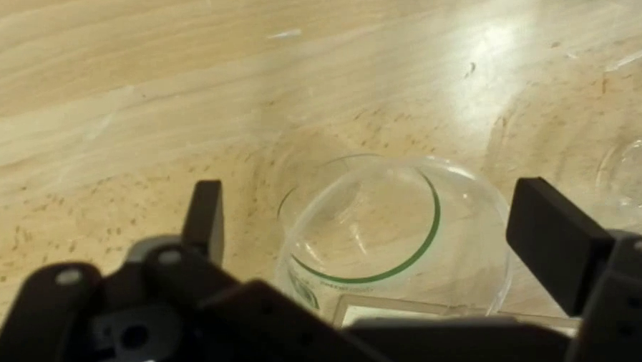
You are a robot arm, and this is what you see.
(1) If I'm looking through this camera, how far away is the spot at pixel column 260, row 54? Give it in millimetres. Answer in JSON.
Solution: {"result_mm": 252}
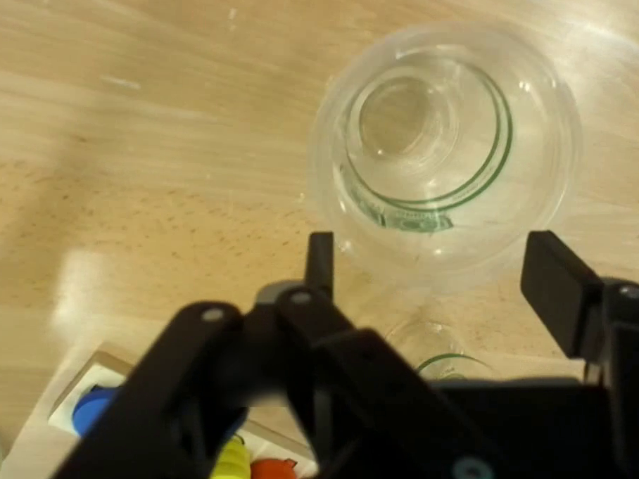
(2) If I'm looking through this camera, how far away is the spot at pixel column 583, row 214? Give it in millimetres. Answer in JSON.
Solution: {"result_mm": 351}
